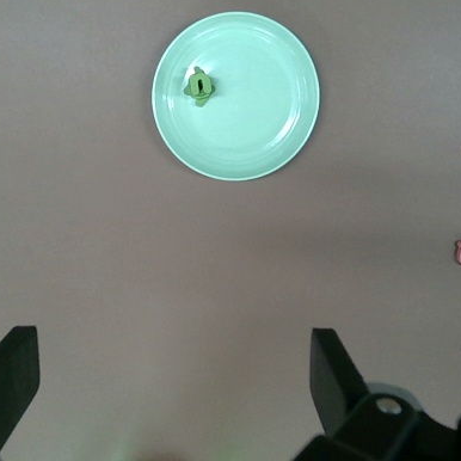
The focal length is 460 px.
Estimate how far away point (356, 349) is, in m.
0.628
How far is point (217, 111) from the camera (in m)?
0.579
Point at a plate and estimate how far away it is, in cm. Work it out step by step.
Position in the image: (258, 121)
Edges: (151, 96), (319, 96)
Apparent span = 319 - 151 = 168 px
True span ~ 20.1 cm
Depth = focal length * true span / apparent span = 460 * 20.1 / 168 = 55.0 cm
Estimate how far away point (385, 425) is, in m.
0.098
